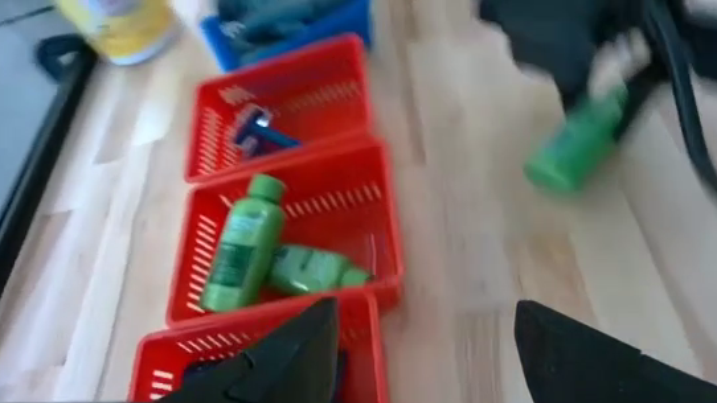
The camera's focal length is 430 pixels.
<question>Fingertips to the dark razor seen at (255, 128): how far (centimeters)? Format: JSON</question>
<answer>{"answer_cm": 32.9}</answer>
